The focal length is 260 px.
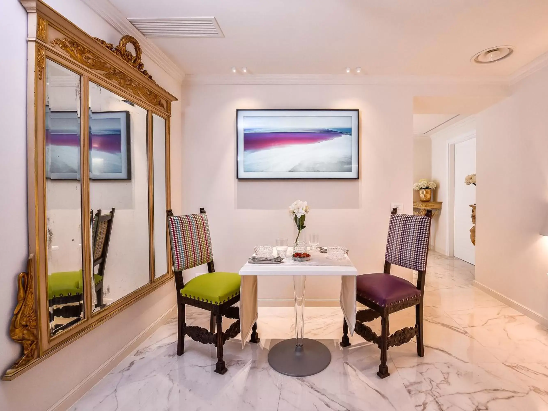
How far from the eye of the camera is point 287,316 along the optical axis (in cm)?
285

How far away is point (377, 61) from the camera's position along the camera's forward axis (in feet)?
8.64

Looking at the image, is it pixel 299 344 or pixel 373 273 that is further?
pixel 373 273

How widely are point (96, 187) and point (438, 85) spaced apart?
11.5 feet

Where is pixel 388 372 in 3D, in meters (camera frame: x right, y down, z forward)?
(0.84, 1.21, 1.88)

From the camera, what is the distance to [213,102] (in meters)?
3.03

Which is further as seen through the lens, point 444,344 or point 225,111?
point 225,111

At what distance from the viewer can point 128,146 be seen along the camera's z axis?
217 centimetres

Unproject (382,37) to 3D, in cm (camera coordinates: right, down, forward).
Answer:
(94, -145, 223)

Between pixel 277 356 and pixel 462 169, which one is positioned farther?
pixel 462 169

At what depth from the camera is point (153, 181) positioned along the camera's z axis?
253 centimetres

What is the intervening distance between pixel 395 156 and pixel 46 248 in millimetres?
3087

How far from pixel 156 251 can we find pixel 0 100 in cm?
159

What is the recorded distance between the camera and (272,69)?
285cm

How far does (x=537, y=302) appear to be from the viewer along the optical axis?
2569mm

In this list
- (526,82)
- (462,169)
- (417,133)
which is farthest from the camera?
(417,133)

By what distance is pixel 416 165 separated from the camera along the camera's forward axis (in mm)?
5794

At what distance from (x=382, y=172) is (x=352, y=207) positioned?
0.53 metres

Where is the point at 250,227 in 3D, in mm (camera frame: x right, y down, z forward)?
(-265, 255, 3036)

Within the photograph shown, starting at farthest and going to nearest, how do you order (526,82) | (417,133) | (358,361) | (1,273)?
1. (417,133)
2. (526,82)
3. (358,361)
4. (1,273)

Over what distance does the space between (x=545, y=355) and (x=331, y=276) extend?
1864 mm

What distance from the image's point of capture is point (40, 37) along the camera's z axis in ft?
4.74

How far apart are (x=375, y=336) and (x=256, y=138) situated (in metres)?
2.22
